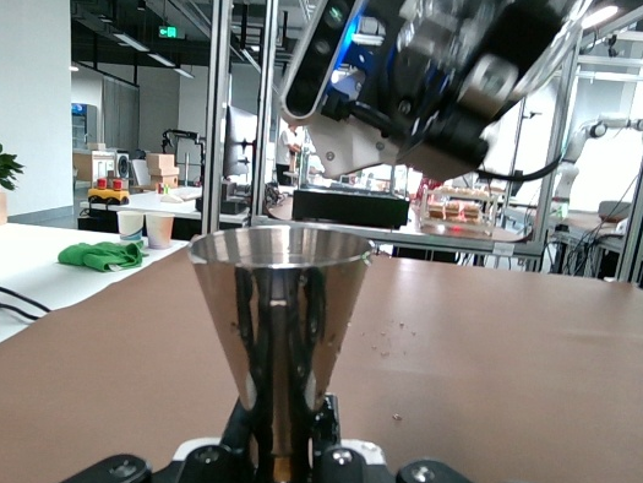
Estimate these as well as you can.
deeper of point (148, 361) and point (55, 309) - point (55, 309)
far object point (333, 373) vs point (521, 443) - point (333, 373)
nearest pick (point (36, 253), point (526, 43)) - point (526, 43)
depth of point (71, 269) - 95.4 cm
range point (333, 373) to point (71, 269) - 65.8 cm
Euclidean distance point (36, 253) to point (55, 309) - 41.1 cm
